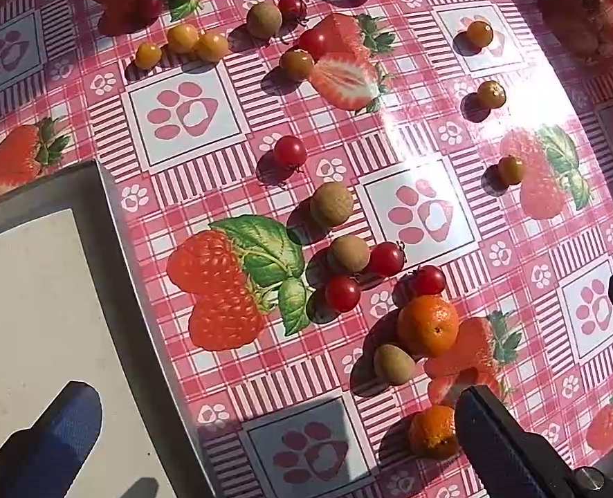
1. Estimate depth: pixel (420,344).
approx. 24.8 centimetres
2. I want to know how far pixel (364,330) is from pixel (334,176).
approx. 10.4 centimetres
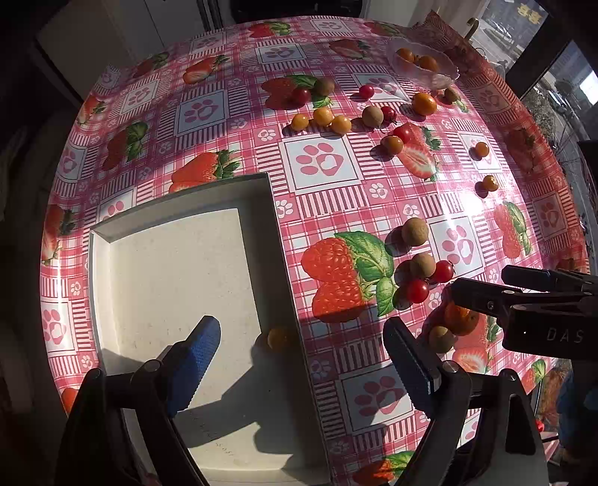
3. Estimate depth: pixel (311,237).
approx. 21.2 centimetres
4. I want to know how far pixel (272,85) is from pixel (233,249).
approx. 23.4 centimetres
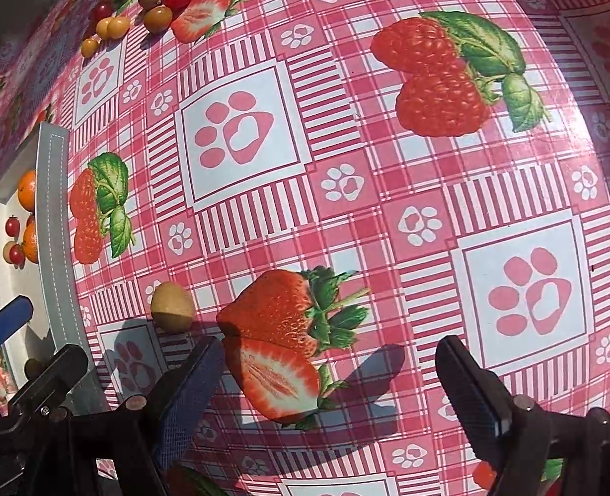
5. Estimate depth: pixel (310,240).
approx. 14.8 centimetres
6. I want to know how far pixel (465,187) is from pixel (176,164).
approx. 16.1 centimetres
